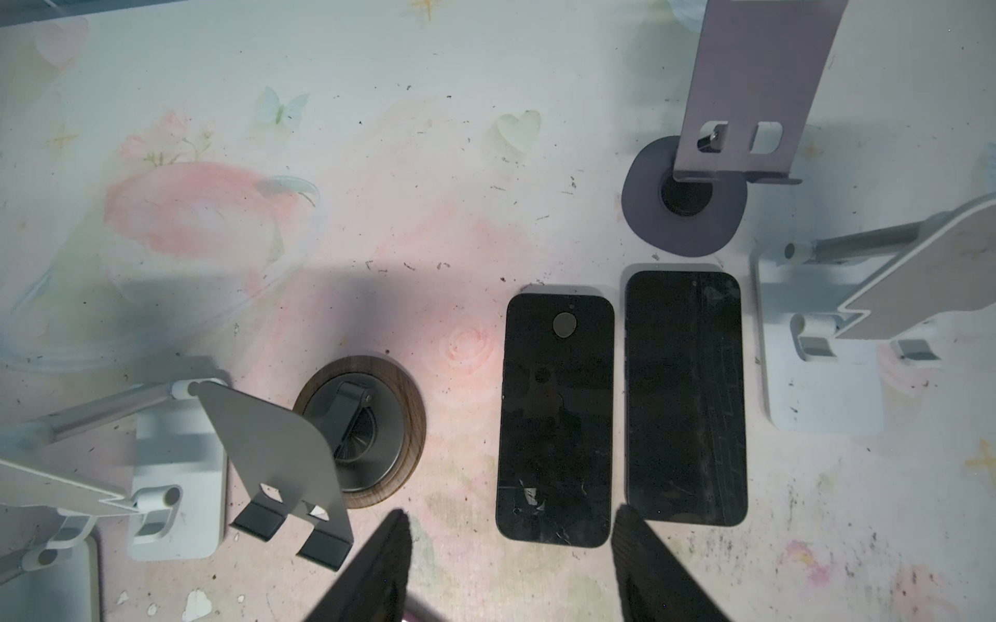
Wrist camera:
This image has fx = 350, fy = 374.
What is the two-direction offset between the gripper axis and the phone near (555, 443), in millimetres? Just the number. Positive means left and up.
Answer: -33, -80
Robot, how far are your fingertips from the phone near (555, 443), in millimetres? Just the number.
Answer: 139
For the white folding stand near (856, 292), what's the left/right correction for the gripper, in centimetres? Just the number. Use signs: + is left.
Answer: -16.2
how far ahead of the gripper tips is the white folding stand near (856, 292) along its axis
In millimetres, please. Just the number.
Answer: 89
